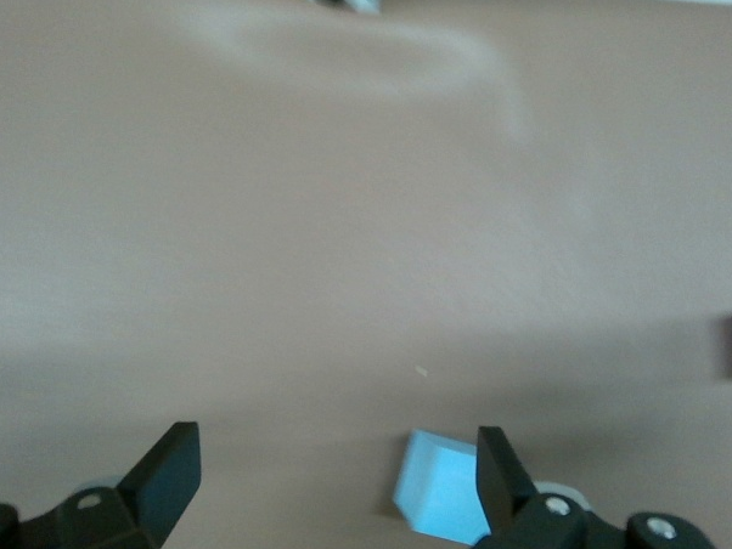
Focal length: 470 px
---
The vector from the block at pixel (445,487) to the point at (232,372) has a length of 0.182 meters.
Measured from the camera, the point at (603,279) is 0.429 meters away.
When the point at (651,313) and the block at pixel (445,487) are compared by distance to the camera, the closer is the block at pixel (445,487).
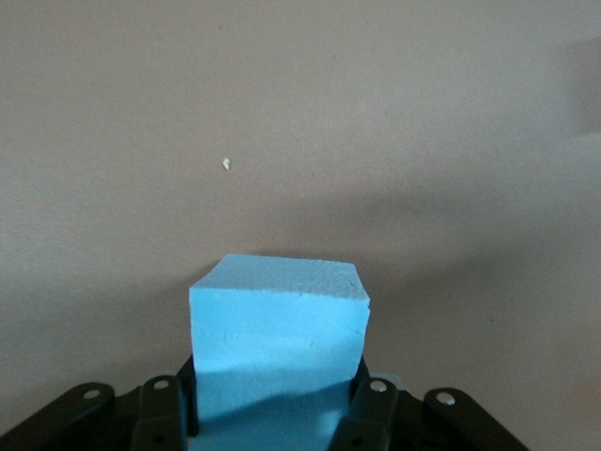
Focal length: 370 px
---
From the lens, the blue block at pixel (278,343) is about 0.110 meters away.
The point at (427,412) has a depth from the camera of 0.108 meters.
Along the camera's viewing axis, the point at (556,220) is 0.232 meters out.
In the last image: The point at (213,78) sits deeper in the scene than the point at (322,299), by 0.078 meters.
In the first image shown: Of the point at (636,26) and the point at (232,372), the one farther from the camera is the point at (636,26).
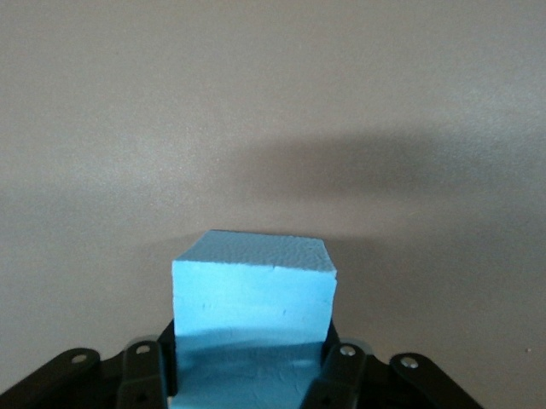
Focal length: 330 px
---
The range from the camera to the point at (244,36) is 0.157 meters.
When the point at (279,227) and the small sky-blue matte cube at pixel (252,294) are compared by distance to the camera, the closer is the small sky-blue matte cube at pixel (252,294).
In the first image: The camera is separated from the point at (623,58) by 0.459 meters.
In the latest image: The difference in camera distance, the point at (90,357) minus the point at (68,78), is -0.055 meters.
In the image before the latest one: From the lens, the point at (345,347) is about 0.112 meters away.
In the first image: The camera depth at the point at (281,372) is 0.378 meters.
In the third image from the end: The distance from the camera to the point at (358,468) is 0.378 meters.
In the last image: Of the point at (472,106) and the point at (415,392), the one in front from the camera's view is the point at (415,392).
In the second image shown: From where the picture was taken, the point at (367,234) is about 0.203 meters away.
